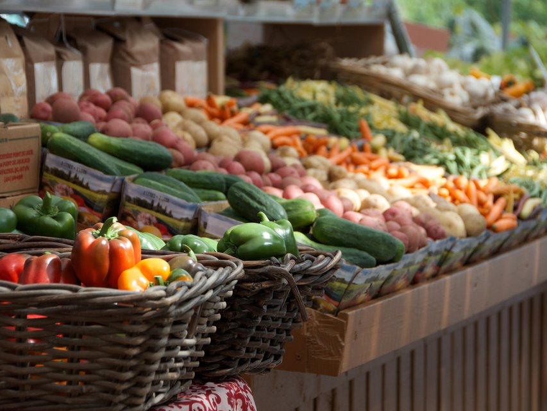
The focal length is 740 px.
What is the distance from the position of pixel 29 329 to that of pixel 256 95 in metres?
3.61

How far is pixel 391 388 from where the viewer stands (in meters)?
3.04

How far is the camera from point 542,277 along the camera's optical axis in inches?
150

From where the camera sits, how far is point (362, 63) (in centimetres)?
566

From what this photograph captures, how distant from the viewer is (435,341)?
3.32 m

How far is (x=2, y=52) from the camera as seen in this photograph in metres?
2.92

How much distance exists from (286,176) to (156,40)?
3.79 feet

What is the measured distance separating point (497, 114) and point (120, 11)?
2.90m

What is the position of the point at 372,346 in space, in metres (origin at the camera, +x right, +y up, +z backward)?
(0.34, -0.49, -2.54)

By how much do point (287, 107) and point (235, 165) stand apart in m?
1.60

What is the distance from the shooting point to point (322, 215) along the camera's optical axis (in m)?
2.75

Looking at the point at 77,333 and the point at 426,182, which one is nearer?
the point at 77,333

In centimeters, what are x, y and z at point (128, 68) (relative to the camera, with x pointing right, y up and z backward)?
(-73, 69, -374)

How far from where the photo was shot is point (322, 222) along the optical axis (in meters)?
2.67

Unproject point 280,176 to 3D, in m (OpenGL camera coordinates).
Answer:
(0.03, 0.13, -3.28)

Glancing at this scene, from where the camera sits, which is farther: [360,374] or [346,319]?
[360,374]

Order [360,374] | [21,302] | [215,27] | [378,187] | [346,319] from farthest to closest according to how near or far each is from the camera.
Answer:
1. [215,27]
2. [378,187]
3. [360,374]
4. [346,319]
5. [21,302]

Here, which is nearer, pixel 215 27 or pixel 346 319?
pixel 346 319

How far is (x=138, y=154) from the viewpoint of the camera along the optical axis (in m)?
2.80

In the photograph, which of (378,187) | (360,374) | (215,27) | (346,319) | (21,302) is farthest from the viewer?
(215,27)

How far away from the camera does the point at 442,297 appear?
2955mm

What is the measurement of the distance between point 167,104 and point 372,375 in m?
1.70

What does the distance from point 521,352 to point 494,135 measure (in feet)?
4.98
